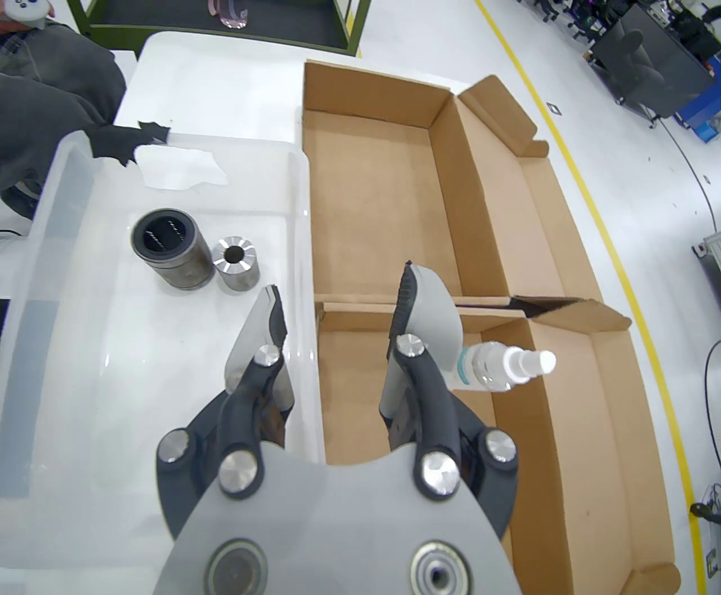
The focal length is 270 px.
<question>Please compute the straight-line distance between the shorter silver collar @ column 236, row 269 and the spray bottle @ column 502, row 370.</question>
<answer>approximately 23.6 centimetres</answer>
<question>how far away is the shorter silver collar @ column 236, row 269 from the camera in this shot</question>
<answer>approximately 24.6 centimetres</answer>
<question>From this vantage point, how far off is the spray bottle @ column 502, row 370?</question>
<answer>approximately 19.6 centimetres</answer>
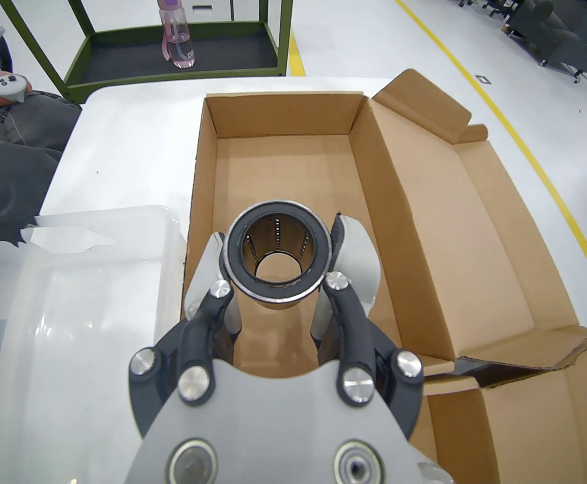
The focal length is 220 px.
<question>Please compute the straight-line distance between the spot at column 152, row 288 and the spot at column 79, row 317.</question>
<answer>approximately 8.3 centimetres</answer>
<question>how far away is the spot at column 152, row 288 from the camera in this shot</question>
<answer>approximately 24.2 centimetres</answer>
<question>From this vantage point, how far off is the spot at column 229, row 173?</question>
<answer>approximately 30.6 centimetres</answer>
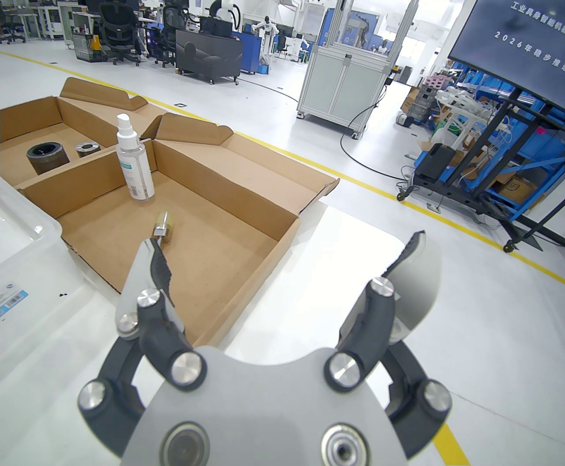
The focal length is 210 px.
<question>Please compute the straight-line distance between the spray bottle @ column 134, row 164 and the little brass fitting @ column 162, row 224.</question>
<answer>approximately 10.6 centimetres</answer>
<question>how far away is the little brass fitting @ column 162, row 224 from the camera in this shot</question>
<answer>approximately 32.5 centimetres</answer>
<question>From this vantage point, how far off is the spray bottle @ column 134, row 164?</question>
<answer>approximately 32.7 centimetres</answer>
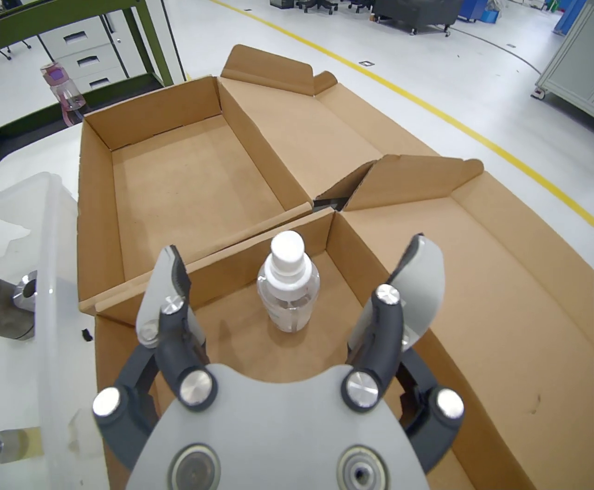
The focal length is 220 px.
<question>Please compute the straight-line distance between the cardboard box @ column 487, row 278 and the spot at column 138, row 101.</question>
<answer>approximately 51.8 centimetres</answer>
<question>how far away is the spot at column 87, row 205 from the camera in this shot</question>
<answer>approximately 23.8 centimetres</answer>
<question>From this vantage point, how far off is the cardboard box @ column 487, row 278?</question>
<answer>approximately 20.5 centimetres</answer>
